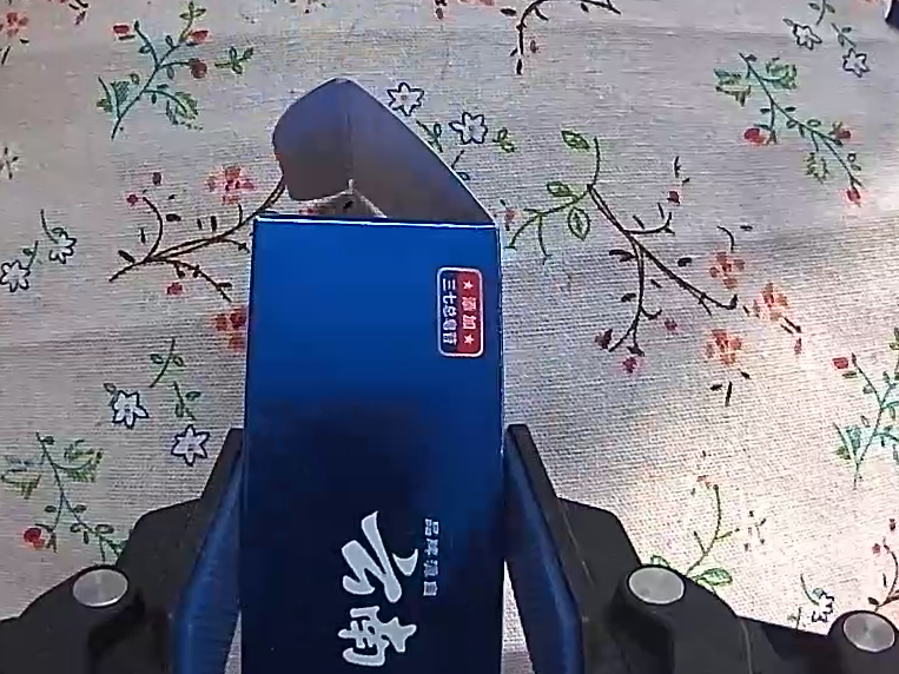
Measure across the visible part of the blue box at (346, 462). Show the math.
Real size ≈ 3.9 cm
Opposite edges: (243, 461), (501, 464)
Size in the image = √((501 − 243)² + (464 − 461)²) = 258 px
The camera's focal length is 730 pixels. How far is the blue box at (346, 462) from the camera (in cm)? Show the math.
Depth = focal length × real size / size in the image = 730 × 3.9 / 258 = 11.0 cm
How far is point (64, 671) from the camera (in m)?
0.063
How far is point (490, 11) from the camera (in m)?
0.186
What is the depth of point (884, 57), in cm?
17.7
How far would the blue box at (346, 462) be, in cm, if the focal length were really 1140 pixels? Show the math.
Depth = focal length × real size / size in the image = 1140 × 3.9 / 258 = 17.2 cm
